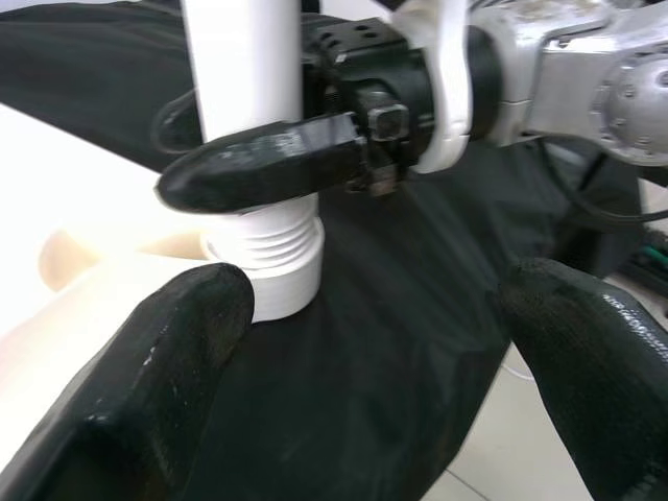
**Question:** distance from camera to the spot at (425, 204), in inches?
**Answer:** Approximately 10.8 in.

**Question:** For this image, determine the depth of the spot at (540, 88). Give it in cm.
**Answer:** Approximately 18.0 cm.

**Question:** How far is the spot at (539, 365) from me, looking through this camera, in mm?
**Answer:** Approximately 85 mm.

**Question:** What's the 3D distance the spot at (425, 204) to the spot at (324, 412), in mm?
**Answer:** Approximately 153 mm.

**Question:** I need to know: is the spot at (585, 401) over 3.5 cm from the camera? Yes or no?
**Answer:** Yes.

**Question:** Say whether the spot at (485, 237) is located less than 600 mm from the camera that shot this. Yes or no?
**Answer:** Yes.

